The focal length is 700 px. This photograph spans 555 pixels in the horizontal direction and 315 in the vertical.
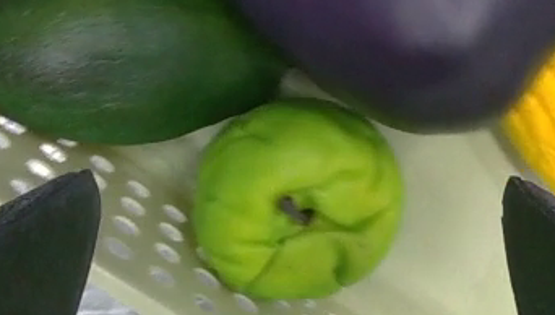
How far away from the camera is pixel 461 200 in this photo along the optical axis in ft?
0.92

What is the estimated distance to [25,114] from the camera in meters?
0.20

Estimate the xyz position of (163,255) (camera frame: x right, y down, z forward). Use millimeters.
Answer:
(-34, 29, 215)

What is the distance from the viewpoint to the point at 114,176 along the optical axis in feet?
0.78

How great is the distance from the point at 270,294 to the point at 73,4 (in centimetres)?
10.2

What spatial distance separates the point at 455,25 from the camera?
0.16 meters

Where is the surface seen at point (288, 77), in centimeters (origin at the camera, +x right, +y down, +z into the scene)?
(0.4, -2.7, 23.7)

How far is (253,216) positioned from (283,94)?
0.05 metres

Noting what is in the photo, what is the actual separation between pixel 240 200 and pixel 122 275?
0.124 feet

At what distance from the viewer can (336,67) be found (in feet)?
0.59

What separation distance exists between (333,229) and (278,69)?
5.3cm

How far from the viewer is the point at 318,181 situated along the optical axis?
0.20 m

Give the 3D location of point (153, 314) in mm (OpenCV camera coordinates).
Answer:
(-32, 41, 192)

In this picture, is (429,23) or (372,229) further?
(372,229)

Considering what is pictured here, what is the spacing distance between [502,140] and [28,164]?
0.18 m

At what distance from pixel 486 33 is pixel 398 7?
0.85 inches

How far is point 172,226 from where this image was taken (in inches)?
9.29

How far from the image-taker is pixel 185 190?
0.26m

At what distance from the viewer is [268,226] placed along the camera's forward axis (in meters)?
0.20
